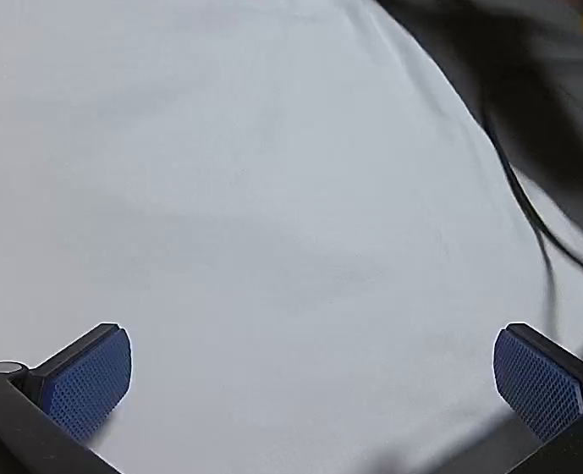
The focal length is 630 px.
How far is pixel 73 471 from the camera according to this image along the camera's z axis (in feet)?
0.24

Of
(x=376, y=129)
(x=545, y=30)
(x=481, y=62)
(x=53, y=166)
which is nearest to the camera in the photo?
(x=53, y=166)

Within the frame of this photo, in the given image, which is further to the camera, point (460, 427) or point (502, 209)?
point (502, 209)

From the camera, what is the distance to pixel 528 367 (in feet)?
0.42

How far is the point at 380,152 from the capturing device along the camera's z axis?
281 millimetres

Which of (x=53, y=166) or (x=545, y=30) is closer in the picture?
(x=53, y=166)

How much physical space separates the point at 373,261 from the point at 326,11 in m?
0.17

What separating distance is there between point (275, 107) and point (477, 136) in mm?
121

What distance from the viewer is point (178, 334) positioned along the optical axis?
0.621 ft

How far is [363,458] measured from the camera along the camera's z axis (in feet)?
0.61

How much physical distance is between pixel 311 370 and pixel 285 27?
7.32 inches

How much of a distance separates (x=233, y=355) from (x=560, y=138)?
0.27 m

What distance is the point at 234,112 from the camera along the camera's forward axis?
0.846ft

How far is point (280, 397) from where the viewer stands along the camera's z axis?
189mm

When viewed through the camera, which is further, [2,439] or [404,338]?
[404,338]

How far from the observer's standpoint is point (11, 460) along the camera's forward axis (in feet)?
0.25

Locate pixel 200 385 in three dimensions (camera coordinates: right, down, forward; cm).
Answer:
(-2.7, 4.4, 18.2)

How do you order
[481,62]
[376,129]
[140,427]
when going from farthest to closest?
1. [481,62]
2. [376,129]
3. [140,427]

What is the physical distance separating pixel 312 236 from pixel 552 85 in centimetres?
27.3

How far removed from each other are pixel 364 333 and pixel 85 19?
0.18 metres

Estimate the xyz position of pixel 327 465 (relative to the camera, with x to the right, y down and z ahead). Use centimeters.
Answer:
(1.0, 6.8, 18.1)

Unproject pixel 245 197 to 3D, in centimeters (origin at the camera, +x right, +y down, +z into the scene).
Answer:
(-1.7, -1.4, 23.2)

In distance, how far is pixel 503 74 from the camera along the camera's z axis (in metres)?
0.39
